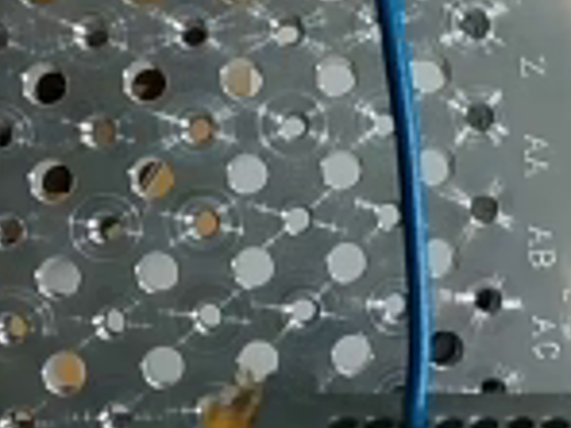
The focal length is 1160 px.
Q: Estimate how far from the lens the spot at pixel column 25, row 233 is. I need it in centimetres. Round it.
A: 25cm
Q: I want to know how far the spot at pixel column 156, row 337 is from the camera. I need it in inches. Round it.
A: 10in
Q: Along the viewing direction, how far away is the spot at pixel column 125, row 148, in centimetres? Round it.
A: 25cm
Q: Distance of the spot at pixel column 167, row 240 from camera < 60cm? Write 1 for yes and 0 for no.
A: 1
